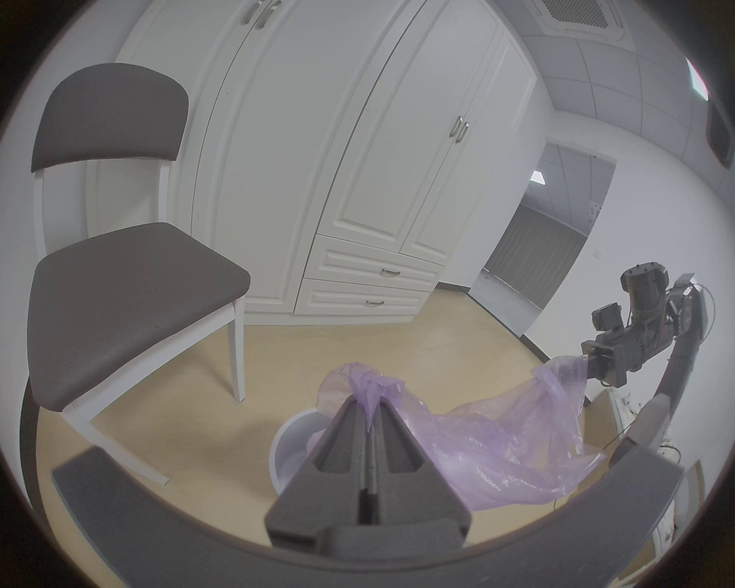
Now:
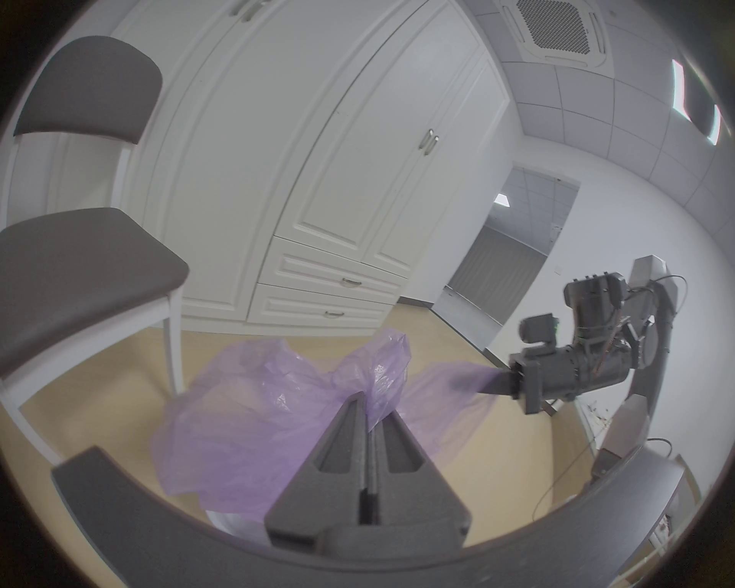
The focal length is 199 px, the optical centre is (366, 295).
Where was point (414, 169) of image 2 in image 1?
[446, 158]
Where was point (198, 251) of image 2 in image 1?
[247, 253]
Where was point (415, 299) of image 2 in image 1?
[453, 284]
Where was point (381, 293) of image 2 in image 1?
[419, 281]
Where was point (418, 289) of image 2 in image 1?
[455, 274]
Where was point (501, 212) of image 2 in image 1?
[537, 190]
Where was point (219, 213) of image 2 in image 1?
[264, 217]
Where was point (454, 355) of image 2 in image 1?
[491, 341]
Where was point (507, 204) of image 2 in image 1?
[542, 182]
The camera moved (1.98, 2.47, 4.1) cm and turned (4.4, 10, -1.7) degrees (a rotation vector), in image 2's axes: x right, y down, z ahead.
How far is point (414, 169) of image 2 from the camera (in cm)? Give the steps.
Same point in image 1: (446, 158)
Lens distortion: too large to triangulate
Depth by eye ≈ 73.4 cm
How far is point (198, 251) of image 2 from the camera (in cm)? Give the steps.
Same point in image 1: (247, 253)
Lens distortion: too large to triangulate
Depth by eye ≈ 48.0 cm
